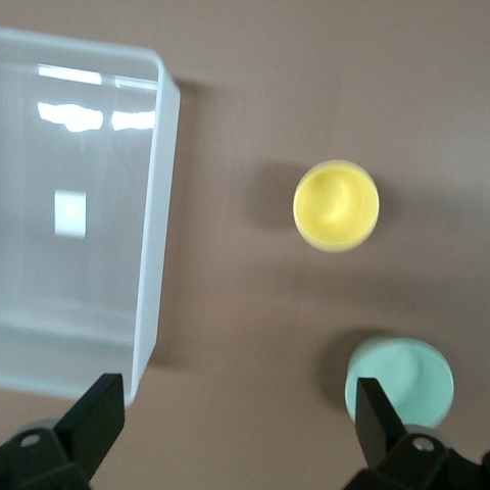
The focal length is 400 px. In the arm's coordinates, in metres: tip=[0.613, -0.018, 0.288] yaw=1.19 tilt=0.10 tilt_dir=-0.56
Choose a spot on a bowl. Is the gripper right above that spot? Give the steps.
Bowl: at (399, 383)
Spot straight below the gripper: (261, 256)
Offset right in the picture ~ 0.166 m
Offset up in the picture ~ -0.162 m
Picture right, in the arm's axes = (cos(yaw), sin(yaw)) = (cos(1.19), sin(1.19)) = (0.372, 0.928)
Picture up, in the arm's axes = (-sin(yaw), cos(yaw)) = (-0.928, 0.372)
Move = offset right * picture right + offset up * picture up = 0.166 * (0.372, 0.928) + (-0.162) * (-0.928, 0.372) = (0.212, 0.094) m
Target = tip + move = (0.613, -0.018) + (0.212, 0.094) = (0.825, 0.076) m
Distance to move = sqrt(0.212**2 + 0.094**2) = 0.232 m
Lined up (within 0.02 m)? 0.232 >= 0.02, so no
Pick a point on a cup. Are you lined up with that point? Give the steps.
Cup: at (335, 204)
Spot straight below the gripper: (261, 256)
Offset right in the picture ~ 0.082 m
Offset up in the picture ~ 0.058 m
Picture right, in the arm's axes = (cos(yaw), sin(yaw)) = (cos(1.19), sin(1.19)) = (0.372, 0.928)
Picture up, in the arm's axes = (-sin(yaw), cos(yaw)) = (-0.928, 0.372)
Move = offset right * picture right + offset up * picture up = 0.082 * (0.372, 0.928) + 0.058 * (-0.928, 0.372) = (-0.023, 0.098) m
Target = tip + move = (0.613, -0.018) + (-0.023, 0.098) = (0.590, 0.080) m
Distance to move = sqrt((-0.023)**2 + 0.098**2) = 0.101 m
Lined up (within 0.02 m)? 0.101 >= 0.02, so no
